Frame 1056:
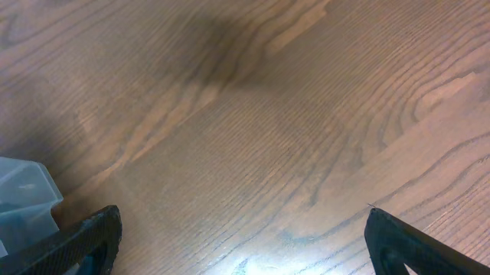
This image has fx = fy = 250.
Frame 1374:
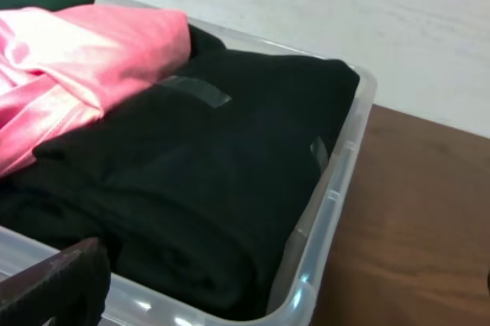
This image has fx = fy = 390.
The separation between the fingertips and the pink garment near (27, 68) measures 18.6 centimetres.
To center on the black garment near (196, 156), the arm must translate left.
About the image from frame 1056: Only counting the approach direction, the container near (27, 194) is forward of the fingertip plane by 18.1 centimetres.
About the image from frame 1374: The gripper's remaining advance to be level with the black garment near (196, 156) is 8.8 centimetres.
